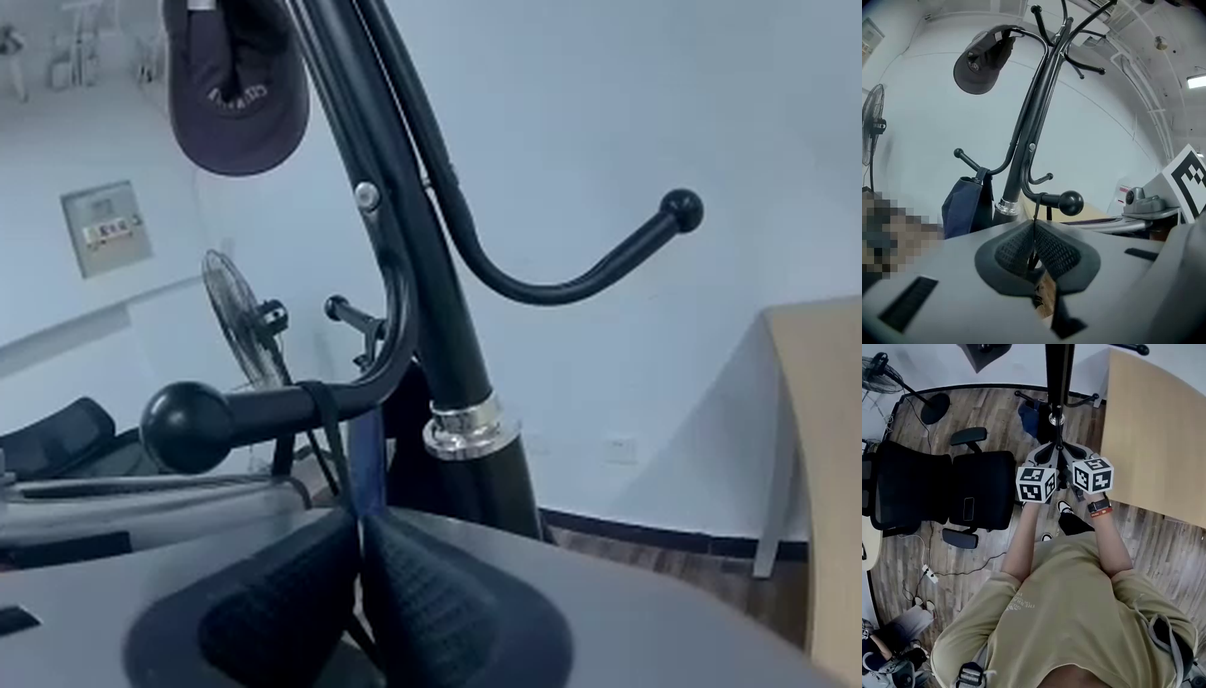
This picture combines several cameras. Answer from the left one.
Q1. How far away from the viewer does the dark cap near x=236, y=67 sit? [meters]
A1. 0.31

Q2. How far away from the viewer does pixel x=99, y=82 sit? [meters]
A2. 1.49

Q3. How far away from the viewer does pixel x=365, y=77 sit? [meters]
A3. 0.15

